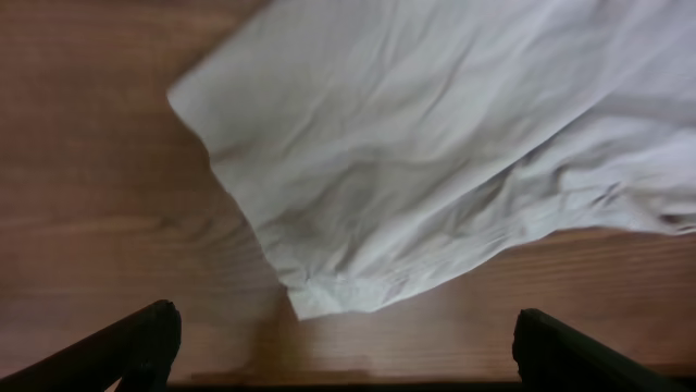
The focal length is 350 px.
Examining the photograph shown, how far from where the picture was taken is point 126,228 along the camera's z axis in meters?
0.309

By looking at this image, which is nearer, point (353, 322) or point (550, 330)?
point (550, 330)

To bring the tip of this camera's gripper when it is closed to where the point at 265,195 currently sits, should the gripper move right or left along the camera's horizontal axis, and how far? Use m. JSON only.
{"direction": "left", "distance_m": 0.070}

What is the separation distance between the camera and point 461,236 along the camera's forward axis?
271 mm

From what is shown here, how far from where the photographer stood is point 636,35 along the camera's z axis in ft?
0.886

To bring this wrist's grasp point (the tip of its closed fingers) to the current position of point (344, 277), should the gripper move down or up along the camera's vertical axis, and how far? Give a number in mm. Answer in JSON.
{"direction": "down", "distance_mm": 32}

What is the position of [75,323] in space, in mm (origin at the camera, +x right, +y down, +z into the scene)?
(-270, 125, 344)

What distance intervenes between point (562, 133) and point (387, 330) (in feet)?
0.809

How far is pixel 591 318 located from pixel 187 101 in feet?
1.456

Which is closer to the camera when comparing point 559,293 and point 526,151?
point 526,151

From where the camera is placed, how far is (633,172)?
0.311m

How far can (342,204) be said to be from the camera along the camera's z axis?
11.44 inches

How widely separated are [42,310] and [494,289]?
44.1 cm

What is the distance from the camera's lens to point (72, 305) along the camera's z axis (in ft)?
1.102

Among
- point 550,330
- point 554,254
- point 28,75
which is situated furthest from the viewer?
point 554,254

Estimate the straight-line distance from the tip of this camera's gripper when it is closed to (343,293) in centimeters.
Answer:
22.5

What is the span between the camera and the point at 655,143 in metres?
0.303

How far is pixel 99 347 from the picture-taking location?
2.63 inches

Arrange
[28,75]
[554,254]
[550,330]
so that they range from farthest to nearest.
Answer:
[554,254] > [28,75] > [550,330]

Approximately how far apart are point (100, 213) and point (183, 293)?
0.101 meters

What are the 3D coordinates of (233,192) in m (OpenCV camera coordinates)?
(-0.098, -0.004, 0.299)

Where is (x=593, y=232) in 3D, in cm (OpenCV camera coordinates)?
(23.3, 3.4, 33.4)

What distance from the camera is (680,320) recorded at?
378 millimetres

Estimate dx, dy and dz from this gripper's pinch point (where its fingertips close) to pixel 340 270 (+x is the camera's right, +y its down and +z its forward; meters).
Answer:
(-0.006, 0.027, 0.198)

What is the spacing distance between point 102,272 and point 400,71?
1.052 ft

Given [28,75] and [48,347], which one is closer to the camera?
[28,75]

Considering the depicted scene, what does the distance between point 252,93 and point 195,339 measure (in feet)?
0.832
